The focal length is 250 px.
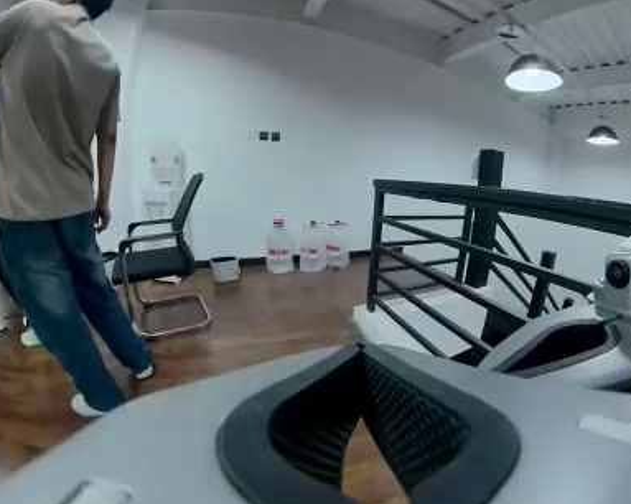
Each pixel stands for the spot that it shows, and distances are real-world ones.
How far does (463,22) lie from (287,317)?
3368 mm

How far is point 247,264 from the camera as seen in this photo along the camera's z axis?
8.169ft

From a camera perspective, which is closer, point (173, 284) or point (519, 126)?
point (173, 284)

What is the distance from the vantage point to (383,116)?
2385 millimetres

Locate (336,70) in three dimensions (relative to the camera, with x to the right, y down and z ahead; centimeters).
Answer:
(16.5, -183.3, 212.9)

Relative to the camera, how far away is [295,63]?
6.636ft

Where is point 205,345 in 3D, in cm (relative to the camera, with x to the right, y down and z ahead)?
(-61.8, 51.8, 133.1)

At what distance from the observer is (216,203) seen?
7.381 ft

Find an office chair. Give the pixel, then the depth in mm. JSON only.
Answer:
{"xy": [163, 256], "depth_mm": 1462}

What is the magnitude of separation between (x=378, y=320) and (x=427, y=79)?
9.189 feet

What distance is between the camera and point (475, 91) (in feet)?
8.390

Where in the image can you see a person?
[50,144]

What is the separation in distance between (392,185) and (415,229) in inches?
10.63

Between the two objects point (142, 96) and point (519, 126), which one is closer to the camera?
point (142, 96)

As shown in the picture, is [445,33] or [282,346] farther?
[445,33]

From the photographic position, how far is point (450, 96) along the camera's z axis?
2496 millimetres

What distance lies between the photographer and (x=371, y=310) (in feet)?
5.007

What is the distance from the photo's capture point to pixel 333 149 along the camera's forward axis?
2.375 meters

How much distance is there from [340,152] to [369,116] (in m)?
0.528
